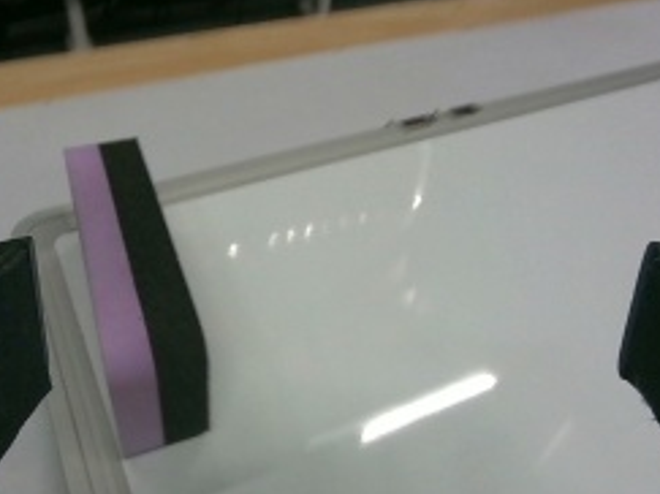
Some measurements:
From the camera's viewpoint, the closer of the eraser @ (139,291) and the spot at pixel (444,294) is the eraser @ (139,291).
Depth-wise, of the spot at pixel (647,327) and the spot at pixel (158,161), the nearer is the spot at pixel (647,327).
As for the spot at pixel (44,237) and the spot at pixel (468,215), the farther away is the spot at pixel (468,215).
As far as I can tell, the spot at pixel (237,199) is 27 centimeters from the camera.
